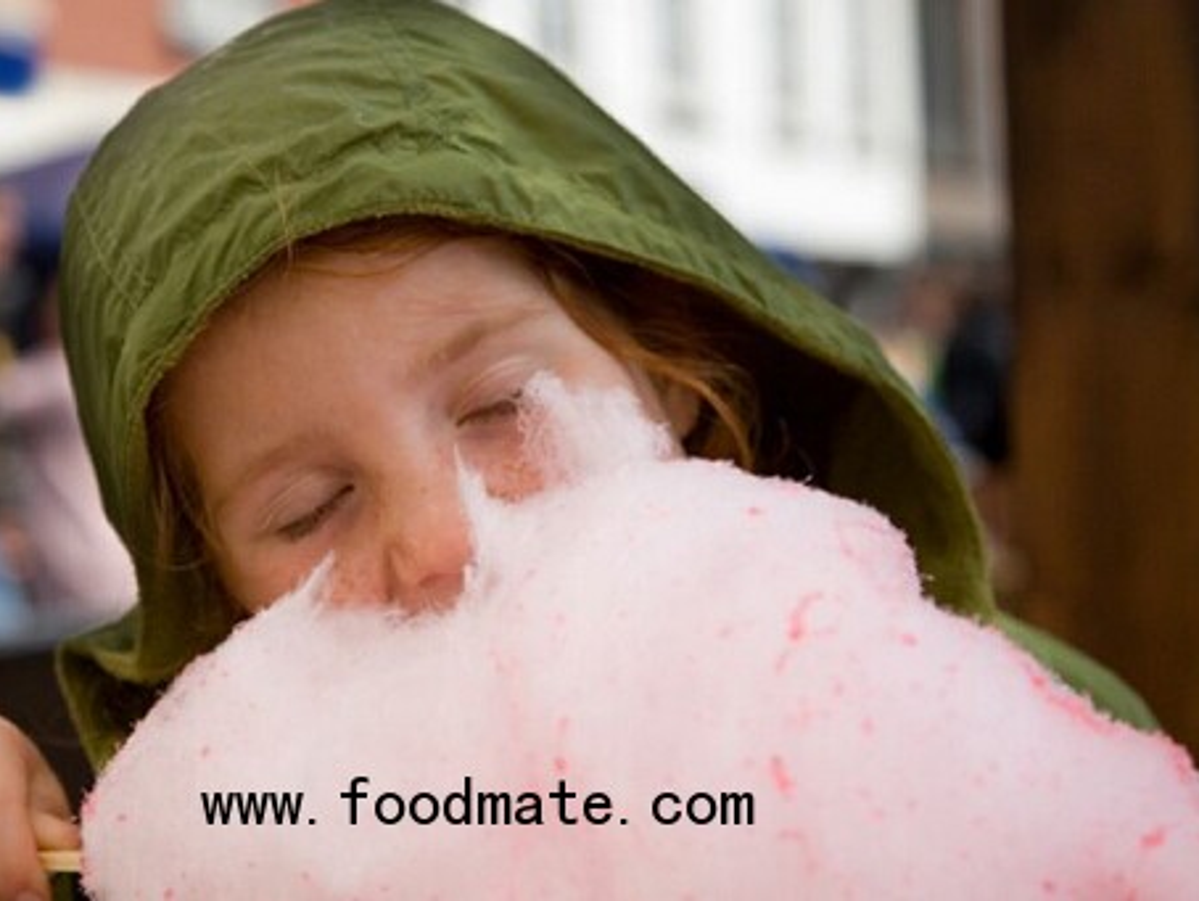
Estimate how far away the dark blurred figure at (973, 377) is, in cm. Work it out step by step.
Opposite edges: (981, 290), (979, 457)
Actual span: about 34.6 cm
Span in the image = sqrt((981 - 979)^2 + (457 - 290)^2) = 167 px
Focal length: about 1710 px
Distance = focal length * actual span / span in the image = 1710 * 34.6 / 167 = 354.3 cm
